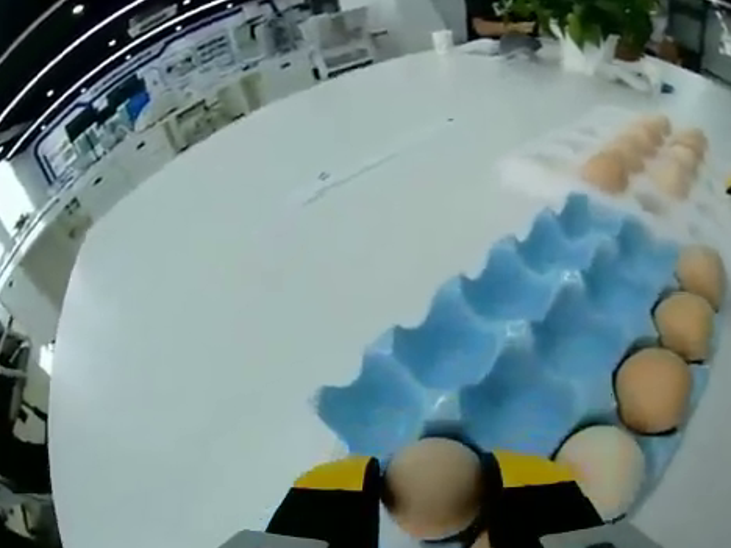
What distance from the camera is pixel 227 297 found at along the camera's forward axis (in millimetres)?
278

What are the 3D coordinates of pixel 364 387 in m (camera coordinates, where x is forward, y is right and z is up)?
(0.156, -0.001, -0.056)

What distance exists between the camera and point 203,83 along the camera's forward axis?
2358 millimetres

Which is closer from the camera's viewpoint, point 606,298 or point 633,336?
point 633,336

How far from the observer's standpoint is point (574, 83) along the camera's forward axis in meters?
0.503

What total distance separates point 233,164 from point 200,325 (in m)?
0.357

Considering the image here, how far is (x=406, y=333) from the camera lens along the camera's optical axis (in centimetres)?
16.5

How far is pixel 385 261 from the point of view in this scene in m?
0.253

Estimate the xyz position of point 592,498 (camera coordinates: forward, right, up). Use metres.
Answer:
(0.072, 0.073, -0.075)

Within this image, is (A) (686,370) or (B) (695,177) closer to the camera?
(A) (686,370)

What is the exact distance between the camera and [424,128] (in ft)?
1.376

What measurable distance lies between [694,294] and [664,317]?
0.142 feet

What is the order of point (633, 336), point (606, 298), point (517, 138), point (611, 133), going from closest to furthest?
point (633, 336), point (606, 298), point (611, 133), point (517, 138)

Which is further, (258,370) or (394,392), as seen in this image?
(258,370)

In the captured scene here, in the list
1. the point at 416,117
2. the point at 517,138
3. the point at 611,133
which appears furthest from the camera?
the point at 416,117

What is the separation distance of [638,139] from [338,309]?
0.330 metres

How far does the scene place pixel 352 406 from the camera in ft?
0.499

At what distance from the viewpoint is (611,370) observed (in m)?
0.115

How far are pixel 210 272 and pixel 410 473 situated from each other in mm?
286

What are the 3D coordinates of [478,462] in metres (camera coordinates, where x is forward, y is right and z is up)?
(0.098, 0.038, -0.067)

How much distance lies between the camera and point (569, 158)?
0.246 m

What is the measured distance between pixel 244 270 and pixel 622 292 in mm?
300

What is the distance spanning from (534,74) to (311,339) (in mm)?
725
